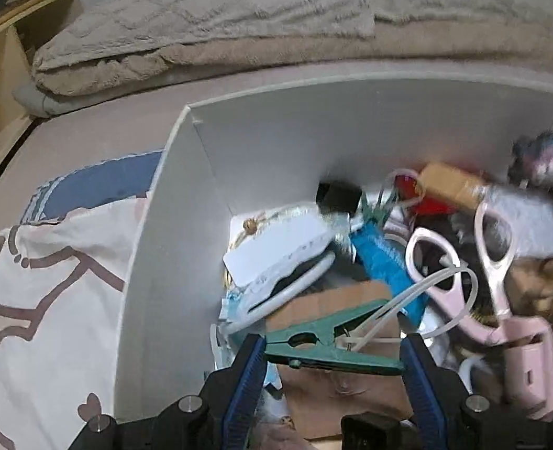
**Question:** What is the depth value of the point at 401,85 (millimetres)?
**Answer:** 195 millimetres.

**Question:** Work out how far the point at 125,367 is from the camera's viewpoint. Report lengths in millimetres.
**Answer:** 104 millimetres.

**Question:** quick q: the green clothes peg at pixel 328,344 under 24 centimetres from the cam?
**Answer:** Yep.

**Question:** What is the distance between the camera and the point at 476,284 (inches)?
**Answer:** 5.7 inches.

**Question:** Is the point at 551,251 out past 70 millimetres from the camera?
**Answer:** Yep.

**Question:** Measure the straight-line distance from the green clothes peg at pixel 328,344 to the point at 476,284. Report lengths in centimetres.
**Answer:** 9.5 centimetres.

